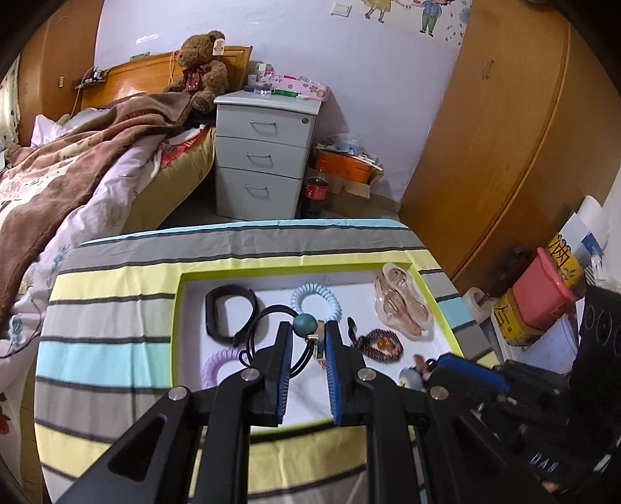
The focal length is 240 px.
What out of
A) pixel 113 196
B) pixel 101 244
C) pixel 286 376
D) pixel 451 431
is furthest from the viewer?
pixel 113 196

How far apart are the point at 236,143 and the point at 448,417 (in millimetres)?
993

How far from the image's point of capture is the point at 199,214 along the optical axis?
103.8 cm

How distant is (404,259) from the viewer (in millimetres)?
345

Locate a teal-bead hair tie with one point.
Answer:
(304,325)

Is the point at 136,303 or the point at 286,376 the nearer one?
the point at 286,376

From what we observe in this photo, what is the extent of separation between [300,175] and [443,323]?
829 mm

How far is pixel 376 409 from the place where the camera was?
0.197ft

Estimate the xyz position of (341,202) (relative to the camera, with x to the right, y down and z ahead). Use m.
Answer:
(0.179, -0.333, 1.187)

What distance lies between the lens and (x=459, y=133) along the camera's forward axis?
740mm

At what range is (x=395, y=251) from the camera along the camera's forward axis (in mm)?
355

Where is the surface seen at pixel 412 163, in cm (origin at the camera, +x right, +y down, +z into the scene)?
(62.9, -61.8, 122.9)

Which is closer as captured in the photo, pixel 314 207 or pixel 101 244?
pixel 101 244

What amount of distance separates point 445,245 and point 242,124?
0.91m

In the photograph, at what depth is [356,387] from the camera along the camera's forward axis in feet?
0.24

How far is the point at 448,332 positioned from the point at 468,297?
0.65m

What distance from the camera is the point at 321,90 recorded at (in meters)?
0.89

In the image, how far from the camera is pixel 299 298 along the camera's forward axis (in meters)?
0.25
